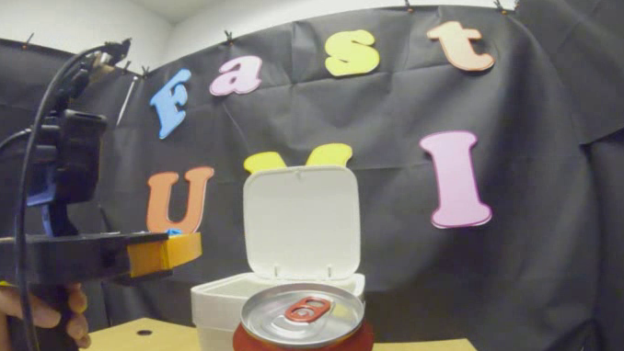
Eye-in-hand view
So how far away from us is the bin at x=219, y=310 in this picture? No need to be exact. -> 0.27 m
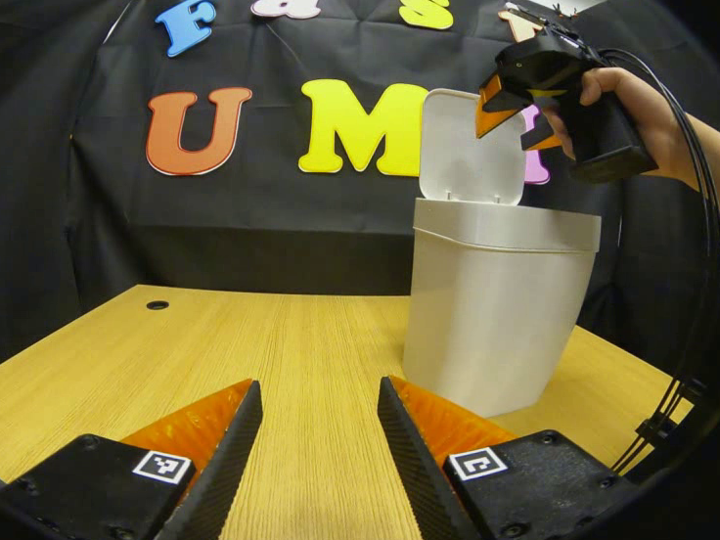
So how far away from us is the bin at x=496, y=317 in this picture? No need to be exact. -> 0.27 m
